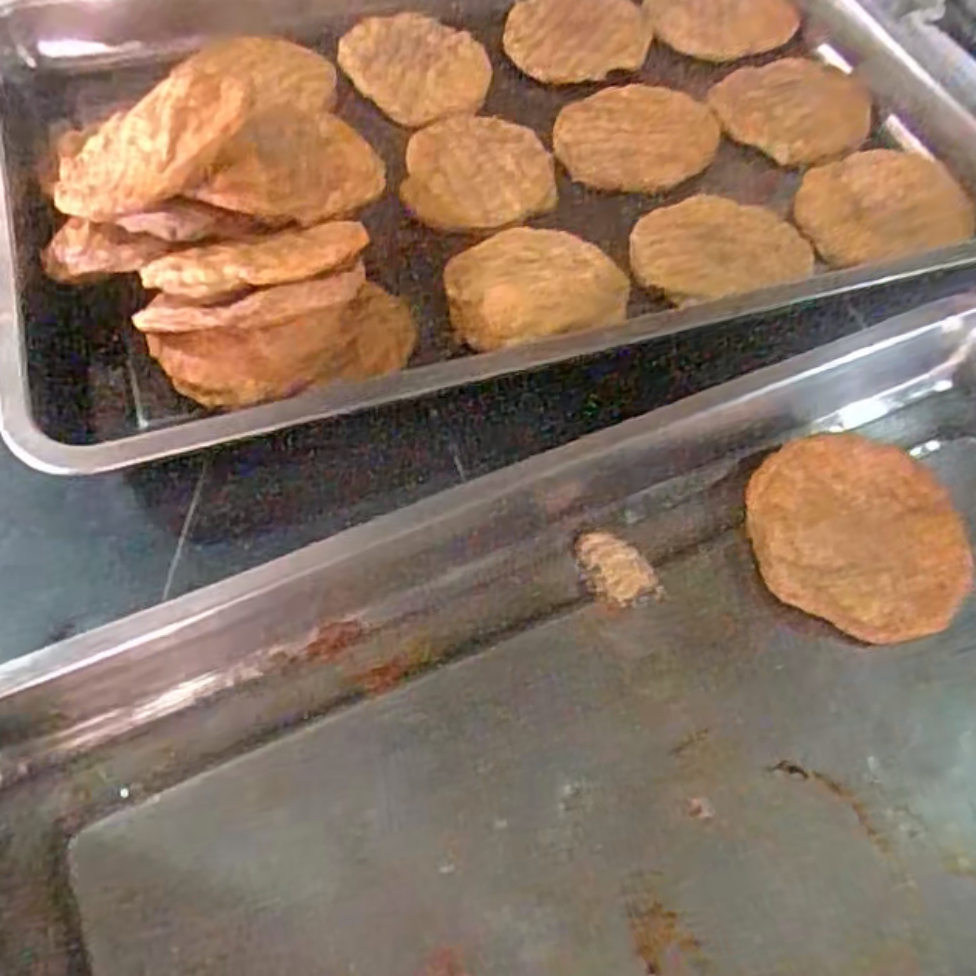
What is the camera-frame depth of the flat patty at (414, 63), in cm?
62.1
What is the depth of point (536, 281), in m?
0.493
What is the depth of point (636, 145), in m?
0.592
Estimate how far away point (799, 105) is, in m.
0.620
